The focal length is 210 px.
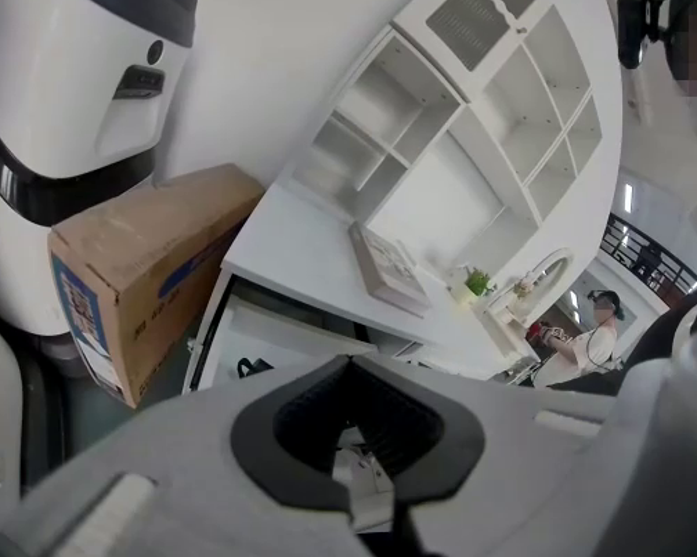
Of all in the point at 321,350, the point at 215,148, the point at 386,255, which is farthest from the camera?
the point at 215,148

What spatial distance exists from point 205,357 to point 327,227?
1.270ft

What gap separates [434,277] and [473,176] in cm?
52.1

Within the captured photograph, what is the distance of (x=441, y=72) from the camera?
364 mm

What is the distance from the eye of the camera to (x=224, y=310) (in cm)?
31.8

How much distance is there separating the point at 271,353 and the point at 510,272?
1683 mm

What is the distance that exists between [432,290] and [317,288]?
552 mm

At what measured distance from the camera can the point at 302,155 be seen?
1.608ft

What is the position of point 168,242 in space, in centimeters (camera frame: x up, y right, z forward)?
(5.1, -28.9, 26.9)

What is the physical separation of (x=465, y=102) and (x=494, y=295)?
4.746 feet

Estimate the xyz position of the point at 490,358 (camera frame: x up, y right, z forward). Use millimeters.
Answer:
(-297, 501, 645)

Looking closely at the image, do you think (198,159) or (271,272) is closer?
(271,272)

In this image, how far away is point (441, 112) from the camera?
0.49 meters

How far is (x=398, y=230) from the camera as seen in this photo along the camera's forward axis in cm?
95.2

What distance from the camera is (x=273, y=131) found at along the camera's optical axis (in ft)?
1.95

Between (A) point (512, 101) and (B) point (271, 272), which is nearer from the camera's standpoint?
(B) point (271, 272)

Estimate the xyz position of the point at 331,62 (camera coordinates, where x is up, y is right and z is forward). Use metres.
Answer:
(0.705, -0.060, 0.475)

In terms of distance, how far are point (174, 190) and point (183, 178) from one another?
0.220 ft

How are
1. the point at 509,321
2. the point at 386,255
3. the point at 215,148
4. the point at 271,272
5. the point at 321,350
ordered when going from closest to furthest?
the point at 271,272, the point at 321,350, the point at 386,255, the point at 215,148, the point at 509,321

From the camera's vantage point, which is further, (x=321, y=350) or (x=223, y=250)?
(x=223, y=250)

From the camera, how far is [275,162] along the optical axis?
660 mm

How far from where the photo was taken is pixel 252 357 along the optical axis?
35.7cm

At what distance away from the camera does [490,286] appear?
784 mm
